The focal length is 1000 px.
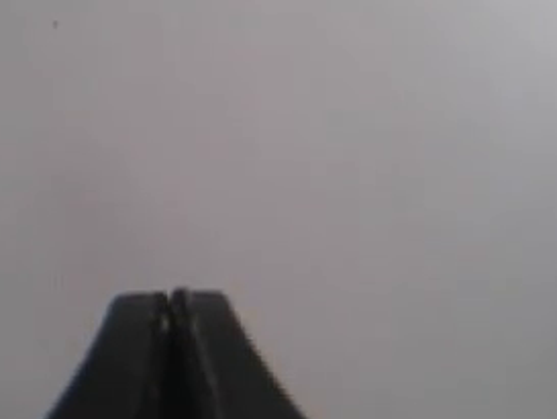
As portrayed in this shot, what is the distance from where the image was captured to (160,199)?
73.6cm

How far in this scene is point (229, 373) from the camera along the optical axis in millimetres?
98

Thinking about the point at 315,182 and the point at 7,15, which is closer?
the point at 7,15

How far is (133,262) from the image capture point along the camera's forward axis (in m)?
0.73

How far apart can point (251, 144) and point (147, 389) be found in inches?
27.15

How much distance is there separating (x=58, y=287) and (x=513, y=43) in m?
0.50

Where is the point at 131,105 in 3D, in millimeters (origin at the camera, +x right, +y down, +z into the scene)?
(-105, -74, 711)

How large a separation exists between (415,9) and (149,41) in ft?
0.88

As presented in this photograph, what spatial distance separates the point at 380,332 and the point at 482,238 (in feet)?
0.46

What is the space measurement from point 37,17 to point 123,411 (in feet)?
1.99

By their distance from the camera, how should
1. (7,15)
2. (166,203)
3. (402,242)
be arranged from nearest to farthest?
1. (7,15)
2. (166,203)
3. (402,242)

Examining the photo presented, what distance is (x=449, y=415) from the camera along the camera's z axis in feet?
3.10

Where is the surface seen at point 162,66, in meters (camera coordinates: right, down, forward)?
(-0.084, -0.104, 0.724)

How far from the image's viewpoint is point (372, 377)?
88.2cm

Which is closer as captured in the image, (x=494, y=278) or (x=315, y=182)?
(x=315, y=182)

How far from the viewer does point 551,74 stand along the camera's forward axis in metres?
0.99

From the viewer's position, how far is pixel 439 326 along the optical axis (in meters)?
0.93

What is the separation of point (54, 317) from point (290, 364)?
0.21 m

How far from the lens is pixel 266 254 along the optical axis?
80.1cm

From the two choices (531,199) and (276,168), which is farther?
(531,199)

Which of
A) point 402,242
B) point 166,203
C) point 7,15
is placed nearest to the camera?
point 7,15

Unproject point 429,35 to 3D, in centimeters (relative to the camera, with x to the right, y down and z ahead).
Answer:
(13.1, -15.1, 88.6)

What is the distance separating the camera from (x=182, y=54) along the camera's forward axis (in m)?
0.73
